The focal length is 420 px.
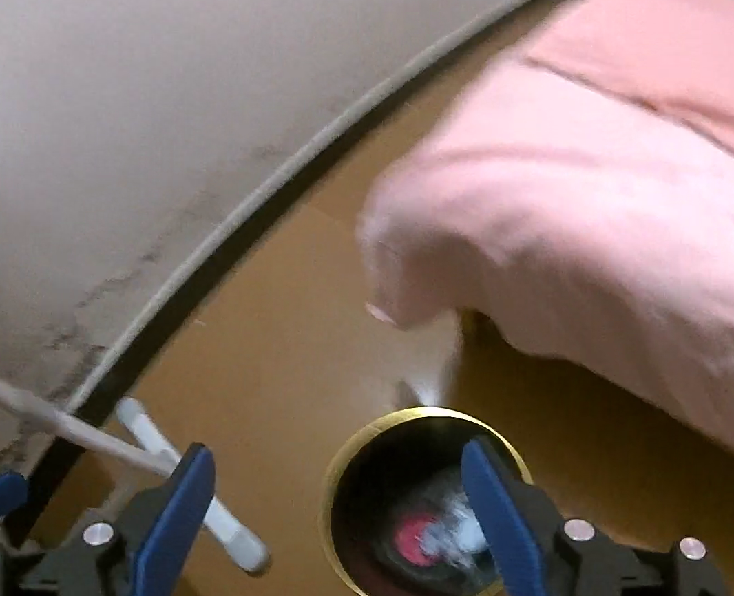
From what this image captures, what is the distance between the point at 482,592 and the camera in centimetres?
35.6

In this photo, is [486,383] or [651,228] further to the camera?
[486,383]

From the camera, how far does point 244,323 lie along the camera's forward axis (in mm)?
945

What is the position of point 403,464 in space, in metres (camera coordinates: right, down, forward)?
(0.057, 0.247, 0.596)

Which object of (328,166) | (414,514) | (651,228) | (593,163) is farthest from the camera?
(328,166)

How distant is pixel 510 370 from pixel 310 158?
2.457 feet

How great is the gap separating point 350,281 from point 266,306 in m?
0.204

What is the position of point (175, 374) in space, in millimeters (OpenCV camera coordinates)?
(-446, 172, 904)

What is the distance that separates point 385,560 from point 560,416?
393mm

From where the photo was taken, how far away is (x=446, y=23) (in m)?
1.321

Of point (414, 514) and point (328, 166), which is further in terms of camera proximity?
point (328, 166)

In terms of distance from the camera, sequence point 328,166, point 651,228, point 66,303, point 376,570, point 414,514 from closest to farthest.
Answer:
point 651,228 < point 376,570 < point 414,514 < point 66,303 < point 328,166

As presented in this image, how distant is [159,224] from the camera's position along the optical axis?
0.835 metres

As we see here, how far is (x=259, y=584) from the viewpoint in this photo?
23.79 inches

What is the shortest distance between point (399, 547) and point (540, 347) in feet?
1.243

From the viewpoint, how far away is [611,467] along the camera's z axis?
605 millimetres

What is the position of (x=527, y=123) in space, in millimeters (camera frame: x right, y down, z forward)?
(199, -219, 467)

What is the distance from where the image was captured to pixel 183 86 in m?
0.735

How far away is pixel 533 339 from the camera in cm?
47.0

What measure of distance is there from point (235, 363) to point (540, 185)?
72.8 cm

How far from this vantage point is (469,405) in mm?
732

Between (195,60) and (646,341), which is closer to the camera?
(646,341)

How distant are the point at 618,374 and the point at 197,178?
0.872 m
